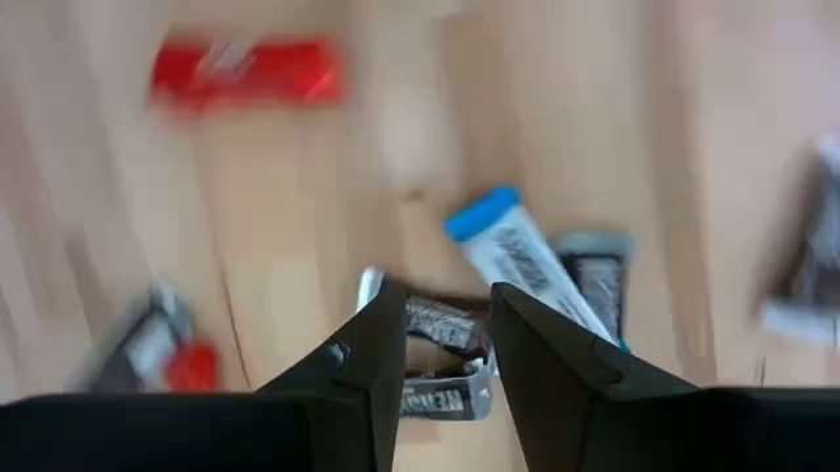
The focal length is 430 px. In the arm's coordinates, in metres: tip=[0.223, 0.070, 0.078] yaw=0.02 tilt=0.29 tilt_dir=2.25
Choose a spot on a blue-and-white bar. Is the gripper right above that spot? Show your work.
Blue-and-white bar: at (525, 262)
Where the gripper would land: (473, 255)
Error right in the picture ~ 0.021 m
Error up in the picture ~ -0.002 m
Picture right, in the arm's axes = (cos(yaw), sin(yaw)) = (cos(0.02), sin(0.02)) = (1.000, 0.020)
Picture up, in the arm's axes = (-sin(yaw), cos(yaw)) = (-0.020, 1.000)
Move = error right * picture right + error up * picture up = 0.021 * (1.000, 0.020) + (-0.002) * (-0.020, 1.000) = (0.021, -0.002) m
Target = tip + move = (0.223, 0.070) + (0.021, -0.002) = (0.244, 0.068) m
Length of the move = sqrt(0.021**2 + (-0.002)**2) = 0.021 m
Lined up (within 0.02 m)? 0.021 >= 0.02, so no
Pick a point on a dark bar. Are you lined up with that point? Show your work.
Dark bar: at (440, 325)
Where the gripper would land: (473, 255)
Error right in the picture ~ -0.015 m
Error up in the picture ~ -0.034 m
Picture right, in the arm's axes = (cos(yaw), sin(yaw)) = (cos(0.02), sin(0.02)) = (1.000, 0.020)
Picture up, in the arm's axes = (-sin(yaw), cos(yaw)) = (-0.020, 1.000)
Move = error right * picture right + error up * picture up = -0.015 * (1.000, 0.020) + (-0.034) * (-0.020, 1.000) = (-0.014, -0.034) m
Target = tip + move = (0.223, 0.070) + (-0.014, -0.034) = (0.209, 0.036) m
Length of the move = sqrt((-0.014)**2 + (-0.034)**2) = 0.037 m
Lined up (within 0.02 m)? 0.037 >= 0.02, so no
